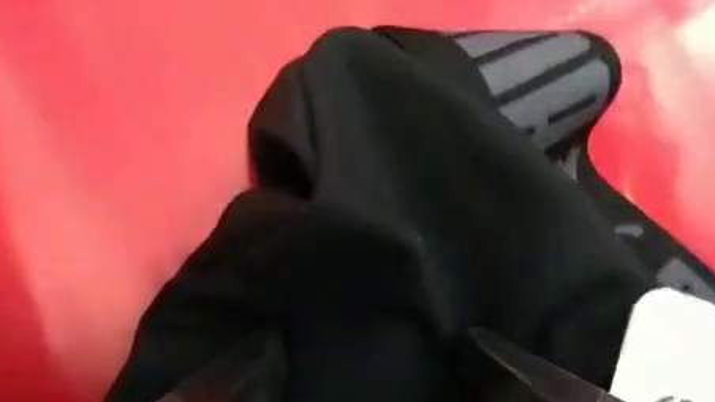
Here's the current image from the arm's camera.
(1) Horizontal and vertical move so the jaws point at the bunched black garment at pixel (412, 260) in millimeters? Format: JSON Count right and down as positive.
Solution: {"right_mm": 8, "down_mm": -21}
